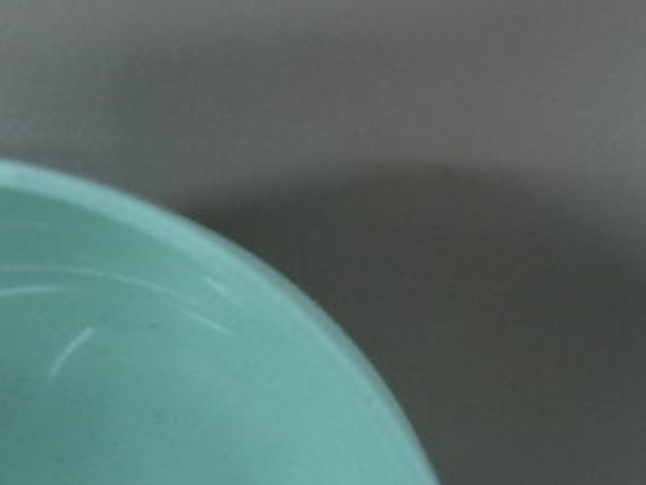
distance camera the mint-green bowl at pixel column 46, row 453 0.180 m
What distance is there between the surface at column 225, row 48 and the mint-green bowl at pixel column 46, row 453? 0.088 m
I want to know how far the surface at column 409, row 207 is from the camera. 0.177 m
